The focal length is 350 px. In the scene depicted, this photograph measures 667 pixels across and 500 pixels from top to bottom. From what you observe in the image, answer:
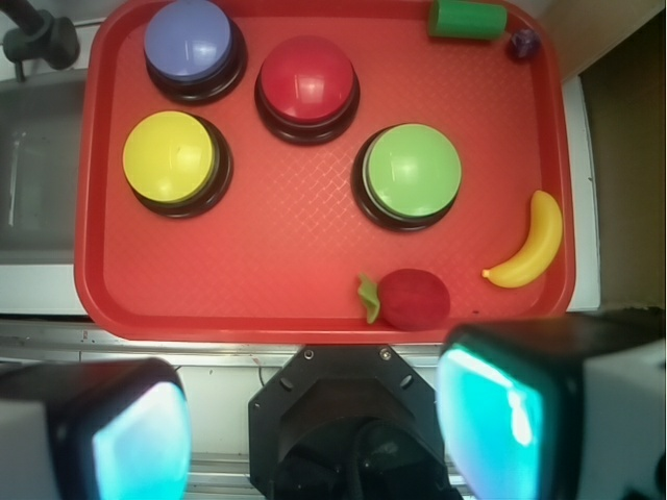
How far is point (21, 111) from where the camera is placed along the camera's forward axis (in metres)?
0.31

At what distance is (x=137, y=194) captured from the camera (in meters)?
0.26

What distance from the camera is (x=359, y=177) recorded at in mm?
263

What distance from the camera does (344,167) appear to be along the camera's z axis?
0.927 feet

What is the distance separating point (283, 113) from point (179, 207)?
106 mm

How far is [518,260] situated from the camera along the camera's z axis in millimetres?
271

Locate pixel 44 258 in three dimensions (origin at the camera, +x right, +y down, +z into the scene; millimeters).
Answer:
(-244, 3, 292)

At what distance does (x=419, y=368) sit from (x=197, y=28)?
32.5 centimetres

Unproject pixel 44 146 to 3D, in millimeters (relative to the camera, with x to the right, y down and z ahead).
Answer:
(-261, -104, 307)

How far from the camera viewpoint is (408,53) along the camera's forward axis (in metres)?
0.29

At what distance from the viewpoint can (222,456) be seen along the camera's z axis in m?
0.28

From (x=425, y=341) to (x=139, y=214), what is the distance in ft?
0.83

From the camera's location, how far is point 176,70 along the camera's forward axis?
0.26 meters

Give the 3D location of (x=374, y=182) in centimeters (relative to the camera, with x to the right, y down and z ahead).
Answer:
(4.2, -5.2, 24.9)

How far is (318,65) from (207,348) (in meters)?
0.24

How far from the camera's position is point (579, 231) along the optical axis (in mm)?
291

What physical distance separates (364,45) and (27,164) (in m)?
0.33

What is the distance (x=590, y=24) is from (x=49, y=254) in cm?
49.5
